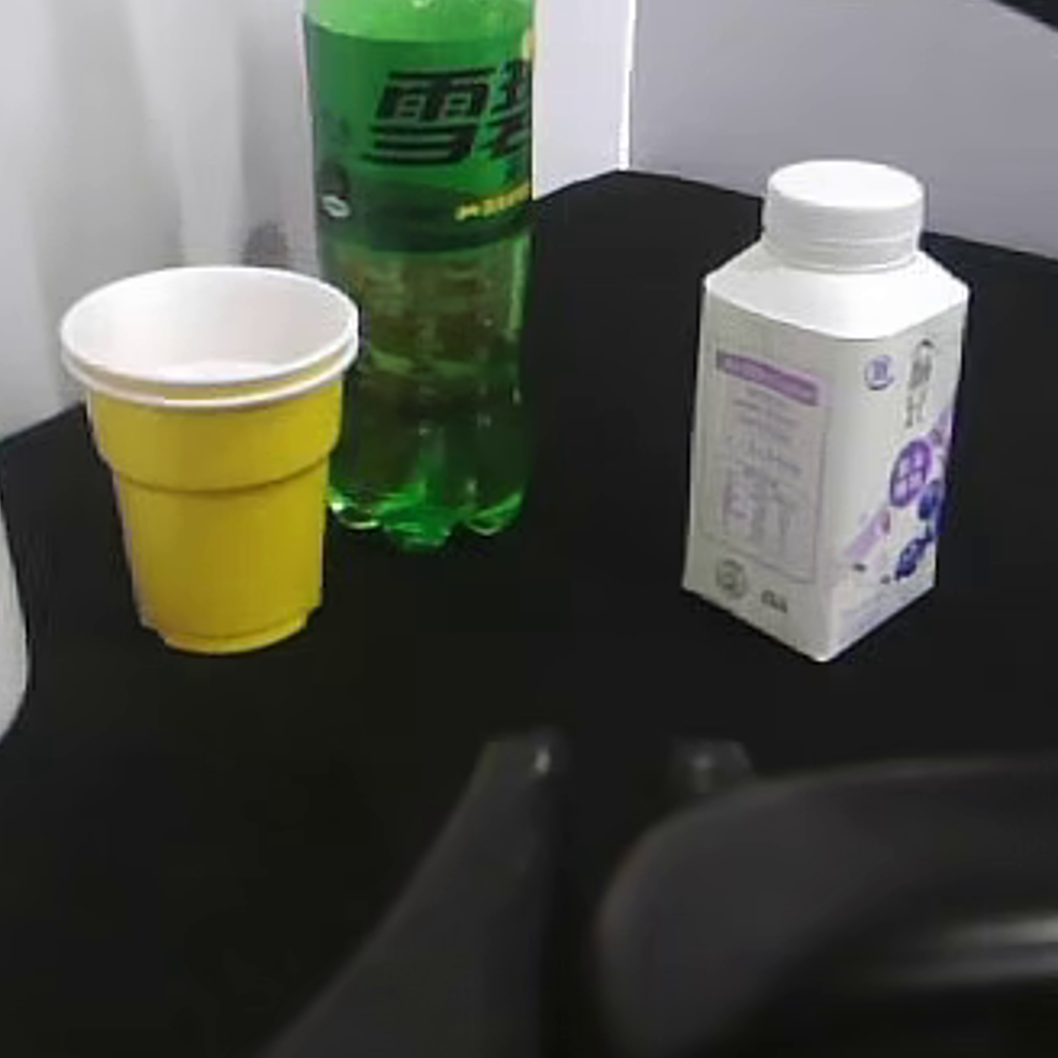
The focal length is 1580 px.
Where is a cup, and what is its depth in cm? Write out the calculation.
Position in the image: (208, 562)
Opposite edges: (209, 266), (209, 653)
Size in pixels = 653 - 266 = 387 px
True size ≈ 10.3 cm
Depth = focal length · true size / size in pixels = 1580 · 10.3 / 387 = 42.1 cm
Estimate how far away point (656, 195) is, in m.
0.775
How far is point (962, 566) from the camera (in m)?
0.463
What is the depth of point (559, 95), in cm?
76.1
